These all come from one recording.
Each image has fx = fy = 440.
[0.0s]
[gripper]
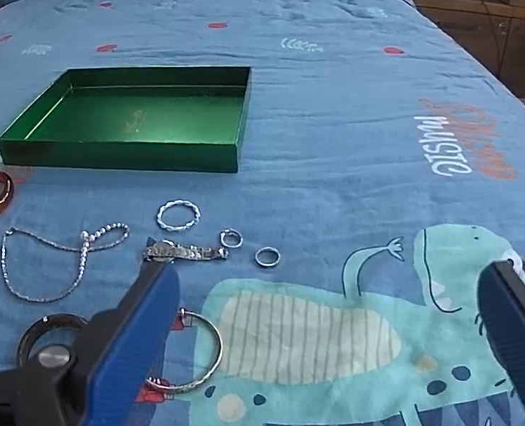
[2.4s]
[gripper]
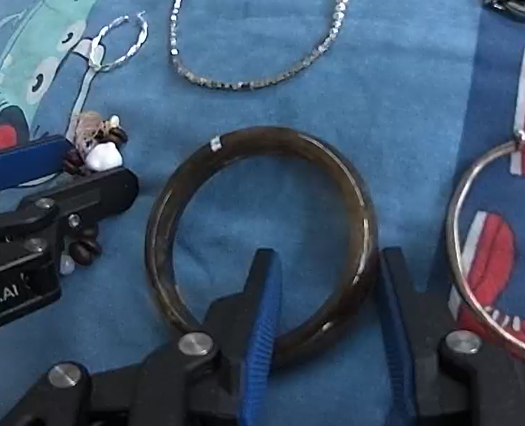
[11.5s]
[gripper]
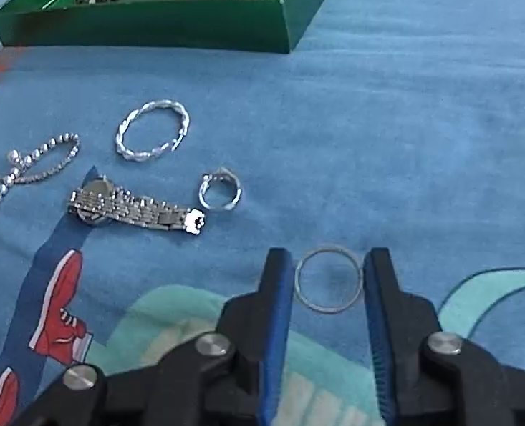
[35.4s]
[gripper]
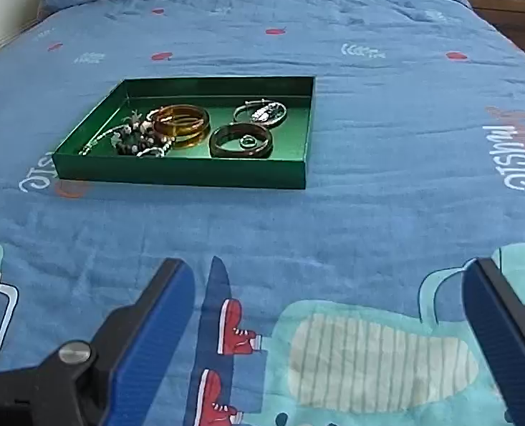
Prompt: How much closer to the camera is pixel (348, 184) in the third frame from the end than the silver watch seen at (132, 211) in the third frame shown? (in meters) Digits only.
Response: 0.067

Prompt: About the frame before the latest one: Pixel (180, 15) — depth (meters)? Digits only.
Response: 0.244

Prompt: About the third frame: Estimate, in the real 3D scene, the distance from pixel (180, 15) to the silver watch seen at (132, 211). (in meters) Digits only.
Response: 0.129

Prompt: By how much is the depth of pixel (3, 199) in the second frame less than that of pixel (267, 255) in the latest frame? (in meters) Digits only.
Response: 0.177

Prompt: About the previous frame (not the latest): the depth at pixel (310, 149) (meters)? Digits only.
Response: 0.190

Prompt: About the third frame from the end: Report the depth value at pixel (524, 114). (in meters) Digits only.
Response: 0.114

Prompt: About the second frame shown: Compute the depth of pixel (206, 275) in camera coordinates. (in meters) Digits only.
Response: 0.136

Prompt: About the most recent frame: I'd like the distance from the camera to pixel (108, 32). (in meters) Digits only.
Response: 1.013

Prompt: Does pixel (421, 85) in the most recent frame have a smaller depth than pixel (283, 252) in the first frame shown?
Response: no

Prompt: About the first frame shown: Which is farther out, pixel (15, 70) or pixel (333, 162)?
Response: pixel (15, 70)

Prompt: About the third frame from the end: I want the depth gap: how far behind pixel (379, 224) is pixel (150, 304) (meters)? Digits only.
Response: 0.020

